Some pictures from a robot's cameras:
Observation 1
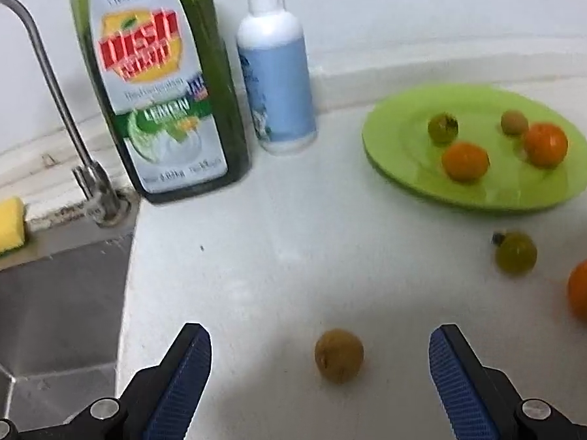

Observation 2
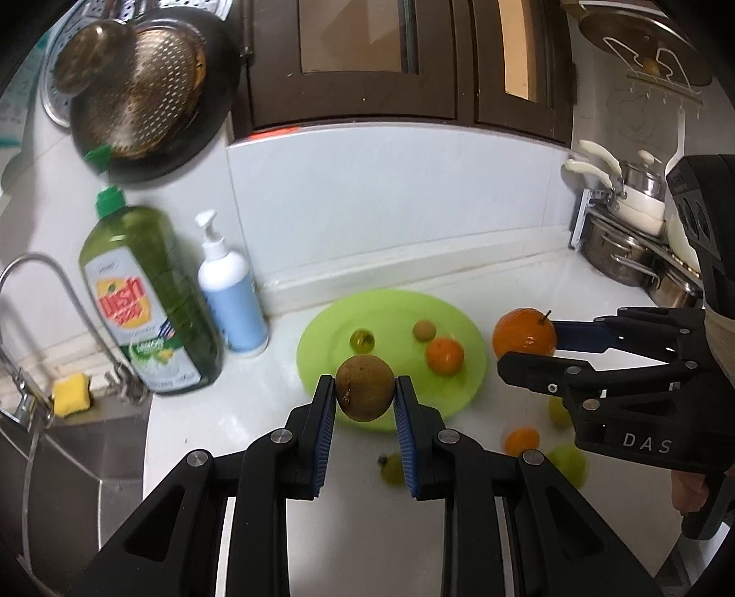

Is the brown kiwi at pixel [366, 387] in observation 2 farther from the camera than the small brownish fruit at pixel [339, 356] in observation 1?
No.

